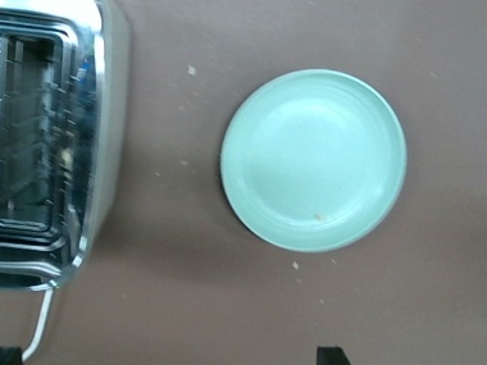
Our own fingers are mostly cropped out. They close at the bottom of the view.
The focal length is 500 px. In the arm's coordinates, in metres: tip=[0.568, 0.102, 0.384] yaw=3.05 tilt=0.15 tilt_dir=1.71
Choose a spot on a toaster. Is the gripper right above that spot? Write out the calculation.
Toaster: pixel (45, 12)
Where the gripper would land: (180, 144)
Gap right in the picture ≈ -0.086 m
Gap up in the picture ≈ 0.127 m
Picture right, in the arm's axes = (cos(yaw), sin(yaw)) = (cos(3.05), sin(3.05)) = (-0.996, 0.091)
Picture up, in the arm's axes = (-sin(yaw), cos(yaw)) = (-0.091, -0.996)
Move = gap right × picture right + gap up × picture up = -0.086 × (-0.996, 0.091) + 0.127 × (-0.091, -0.996) = (0.074, -0.134) m
Target = tip + move = (0.568, 0.102) + (0.074, -0.134) = (0.642, -0.032) m
Distance to move = √(0.074² + (-0.134)²) = 0.153 m
Lined up (within 0.02 m)? 0.153 ≥ 0.02, so no
